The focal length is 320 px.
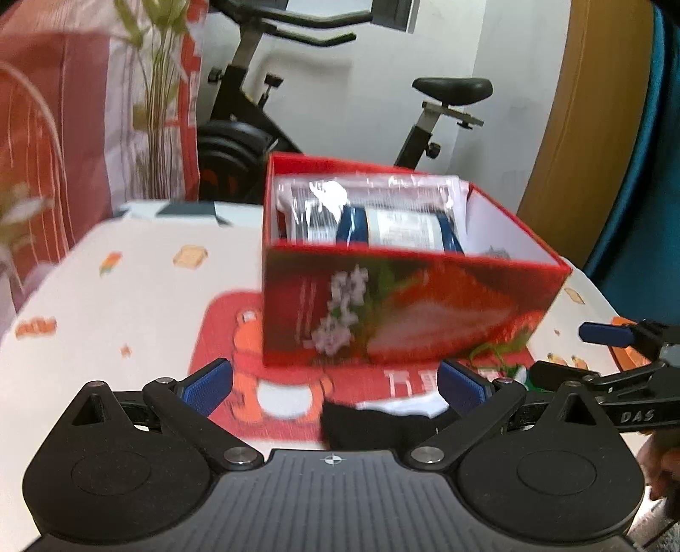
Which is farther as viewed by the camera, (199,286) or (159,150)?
(159,150)

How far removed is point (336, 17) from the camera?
508 mm

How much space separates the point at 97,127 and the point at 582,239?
3.847 feet

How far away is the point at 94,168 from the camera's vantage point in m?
0.368

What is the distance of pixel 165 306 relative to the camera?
315 millimetres

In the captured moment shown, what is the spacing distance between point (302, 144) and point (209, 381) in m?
1.174

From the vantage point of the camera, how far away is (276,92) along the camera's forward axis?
1006 mm

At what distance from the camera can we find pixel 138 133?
18.45 inches

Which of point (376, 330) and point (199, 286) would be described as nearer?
point (376, 330)

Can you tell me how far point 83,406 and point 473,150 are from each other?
1231mm

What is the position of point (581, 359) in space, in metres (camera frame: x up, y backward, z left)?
(-0.104, -0.350, -0.357)

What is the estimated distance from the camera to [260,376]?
10.69 inches

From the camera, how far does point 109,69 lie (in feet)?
1.004

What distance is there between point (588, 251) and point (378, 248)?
36.85 inches

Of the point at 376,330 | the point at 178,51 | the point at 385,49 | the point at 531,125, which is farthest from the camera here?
the point at 385,49

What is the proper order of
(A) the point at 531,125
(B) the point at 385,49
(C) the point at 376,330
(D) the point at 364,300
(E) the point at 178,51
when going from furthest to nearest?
(B) the point at 385,49
(A) the point at 531,125
(E) the point at 178,51
(C) the point at 376,330
(D) the point at 364,300

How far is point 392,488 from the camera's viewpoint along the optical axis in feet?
0.167

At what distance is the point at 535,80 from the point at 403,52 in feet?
1.719

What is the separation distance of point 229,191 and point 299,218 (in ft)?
2.202

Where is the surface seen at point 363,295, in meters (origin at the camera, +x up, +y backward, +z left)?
(-0.006, -0.240, -0.022)

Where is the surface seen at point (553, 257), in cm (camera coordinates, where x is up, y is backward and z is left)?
(3.3, -29.4, -24.6)

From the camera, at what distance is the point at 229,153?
85.8 centimetres

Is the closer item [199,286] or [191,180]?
[199,286]
